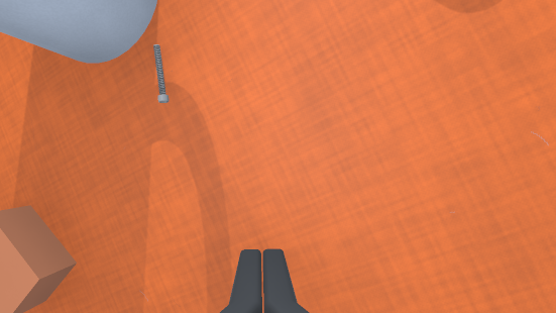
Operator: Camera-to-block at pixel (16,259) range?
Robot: 0.114 meters
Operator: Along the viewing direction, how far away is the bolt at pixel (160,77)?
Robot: 0.117 meters
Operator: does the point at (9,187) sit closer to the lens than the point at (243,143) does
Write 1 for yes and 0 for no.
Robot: 0
